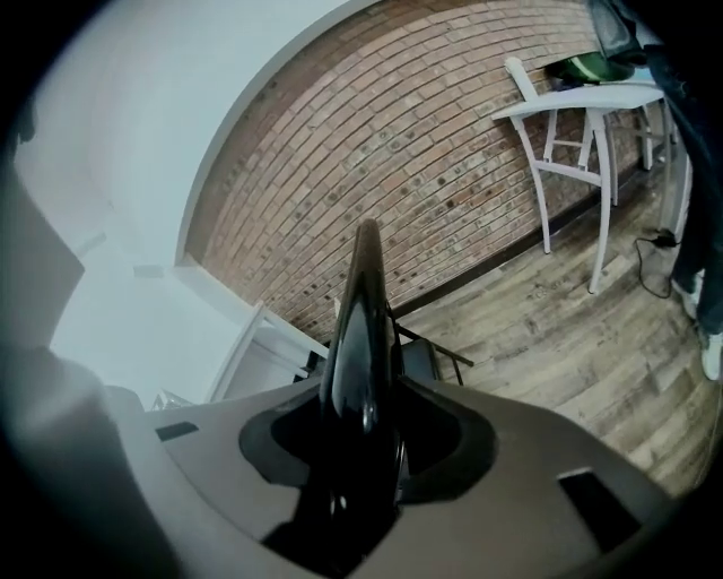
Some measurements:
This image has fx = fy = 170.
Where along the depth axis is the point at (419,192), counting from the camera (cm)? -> 66.7 centimeters, roughly.
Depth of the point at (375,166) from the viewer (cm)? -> The depth is 61.3 centimeters.
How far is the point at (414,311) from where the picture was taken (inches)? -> Depth: 43.2 inches.
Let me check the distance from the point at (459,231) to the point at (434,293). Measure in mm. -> Looks like 397 millimeters.
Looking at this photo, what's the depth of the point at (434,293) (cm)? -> Somewhere near 100.1 centimeters.
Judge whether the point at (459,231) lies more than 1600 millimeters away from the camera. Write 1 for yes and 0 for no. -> 0
